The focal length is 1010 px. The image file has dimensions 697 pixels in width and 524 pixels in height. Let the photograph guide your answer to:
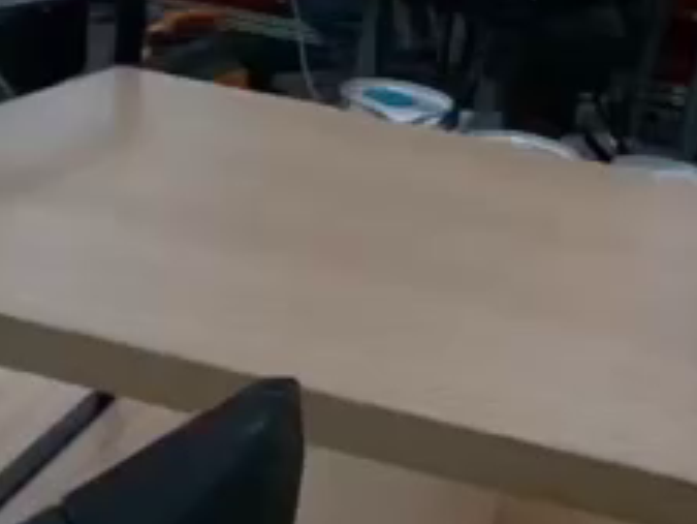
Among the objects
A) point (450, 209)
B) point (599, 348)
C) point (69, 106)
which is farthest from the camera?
point (69, 106)

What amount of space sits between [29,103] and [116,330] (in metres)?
0.141

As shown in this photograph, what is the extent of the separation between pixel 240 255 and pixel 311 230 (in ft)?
0.086

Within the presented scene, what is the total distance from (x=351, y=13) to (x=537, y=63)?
2486mm

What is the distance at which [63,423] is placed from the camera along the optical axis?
0.405 meters

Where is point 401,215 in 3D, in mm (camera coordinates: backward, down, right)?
(-270, -13, 15)

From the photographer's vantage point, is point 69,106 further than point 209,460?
Yes

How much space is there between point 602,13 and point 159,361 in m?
0.539

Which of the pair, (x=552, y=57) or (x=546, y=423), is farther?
(x=552, y=57)

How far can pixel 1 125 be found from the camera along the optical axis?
291 millimetres

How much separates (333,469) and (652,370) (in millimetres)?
220

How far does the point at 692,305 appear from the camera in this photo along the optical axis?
23.4 centimetres

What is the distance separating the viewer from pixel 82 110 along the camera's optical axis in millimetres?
317

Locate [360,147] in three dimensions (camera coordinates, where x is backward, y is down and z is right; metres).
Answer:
(-0.326, -0.037, 0.005)

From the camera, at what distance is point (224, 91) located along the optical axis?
36.3cm

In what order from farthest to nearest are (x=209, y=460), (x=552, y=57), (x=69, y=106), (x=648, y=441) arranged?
1. (x=552, y=57)
2. (x=69, y=106)
3. (x=648, y=441)
4. (x=209, y=460)

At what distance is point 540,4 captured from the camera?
65.8cm

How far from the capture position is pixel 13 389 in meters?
0.433

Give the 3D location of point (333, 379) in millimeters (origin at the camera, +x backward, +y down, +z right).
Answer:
(-187, 22, -2)

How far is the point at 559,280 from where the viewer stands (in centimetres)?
24.1

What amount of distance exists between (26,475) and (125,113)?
14.2 cm

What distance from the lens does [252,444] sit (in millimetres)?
89
